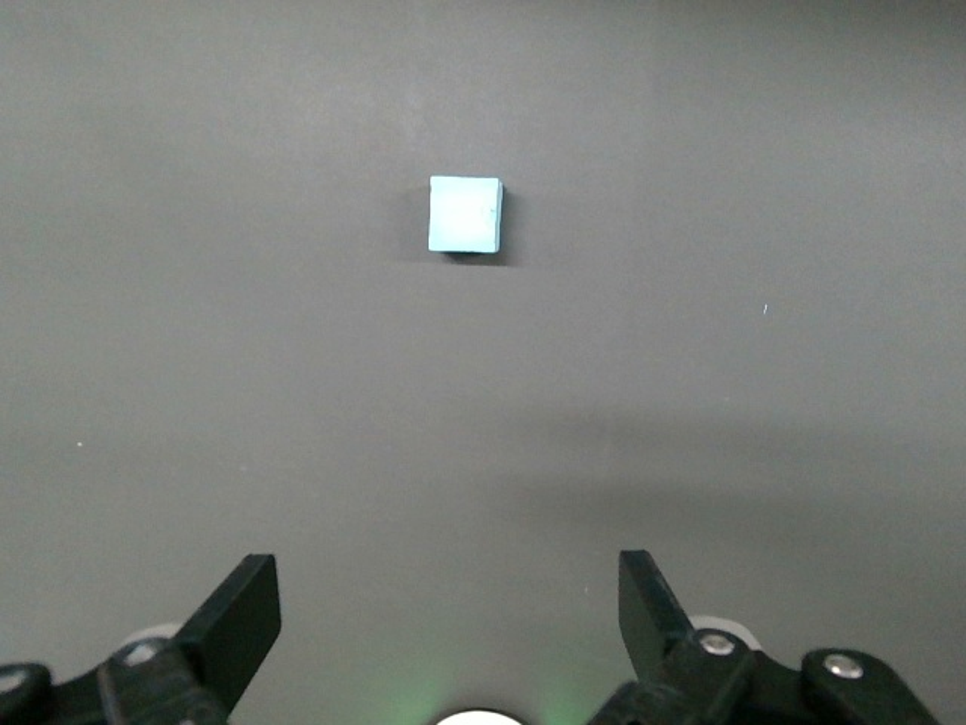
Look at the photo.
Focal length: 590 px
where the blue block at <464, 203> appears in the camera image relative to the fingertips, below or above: above
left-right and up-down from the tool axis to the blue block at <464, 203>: left by 10 millimetres / up by 171 millimetres
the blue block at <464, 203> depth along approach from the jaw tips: 337 millimetres
